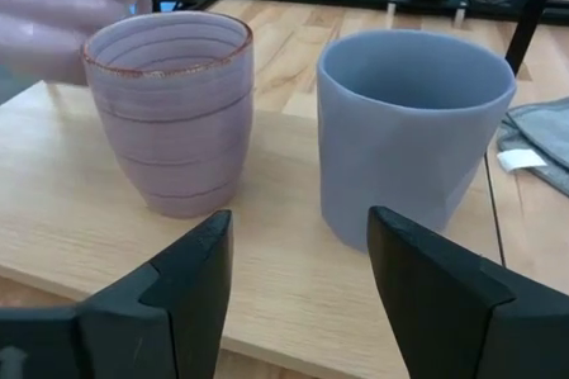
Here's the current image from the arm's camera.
### How long is the purple mug at pixel x=167, y=60 in reality?
[1] 7.7 cm
[2] 18.8 cm
[3] 4.9 cm
[4] 12.0 cm
4

### Judging by the image, how wide do you think the purple mug at pixel x=167, y=60 is?
[1] 15.8 cm
[2] 7.8 cm
[3] 65.3 cm
[4] 32.1 cm
2

